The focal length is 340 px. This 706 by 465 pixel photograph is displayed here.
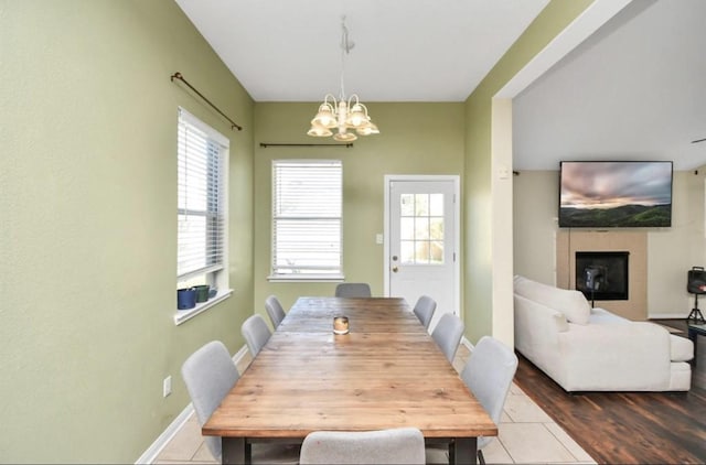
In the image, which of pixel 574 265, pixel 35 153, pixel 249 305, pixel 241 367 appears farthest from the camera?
pixel 574 265

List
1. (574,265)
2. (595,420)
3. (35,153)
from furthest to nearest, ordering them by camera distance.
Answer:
1. (574,265)
2. (595,420)
3. (35,153)

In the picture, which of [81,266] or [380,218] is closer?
[81,266]

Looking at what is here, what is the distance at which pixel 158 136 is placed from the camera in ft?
6.93

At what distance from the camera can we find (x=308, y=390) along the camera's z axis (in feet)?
4.30

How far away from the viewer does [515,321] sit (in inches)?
140

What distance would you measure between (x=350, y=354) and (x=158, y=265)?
1336 millimetres

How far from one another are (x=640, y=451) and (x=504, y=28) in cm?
300

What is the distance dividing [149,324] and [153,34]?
1740 mm

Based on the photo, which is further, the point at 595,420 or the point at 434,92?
the point at 434,92

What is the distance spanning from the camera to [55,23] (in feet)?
4.48

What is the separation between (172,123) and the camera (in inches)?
89.3

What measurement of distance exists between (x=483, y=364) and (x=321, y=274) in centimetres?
283

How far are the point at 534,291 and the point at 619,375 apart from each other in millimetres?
929

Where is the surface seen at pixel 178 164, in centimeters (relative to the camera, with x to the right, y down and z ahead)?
(-123, -48, 240)

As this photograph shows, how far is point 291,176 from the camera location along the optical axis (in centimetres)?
427

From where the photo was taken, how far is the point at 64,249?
1408 mm

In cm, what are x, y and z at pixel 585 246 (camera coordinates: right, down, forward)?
(364, 22, 533)

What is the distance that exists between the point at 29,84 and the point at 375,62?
2.59 metres

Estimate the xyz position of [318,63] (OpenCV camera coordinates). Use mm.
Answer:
(-325, -1585, 3186)

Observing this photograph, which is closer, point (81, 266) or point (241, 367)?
point (81, 266)

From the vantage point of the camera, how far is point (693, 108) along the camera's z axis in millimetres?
4215

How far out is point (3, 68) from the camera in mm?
1154
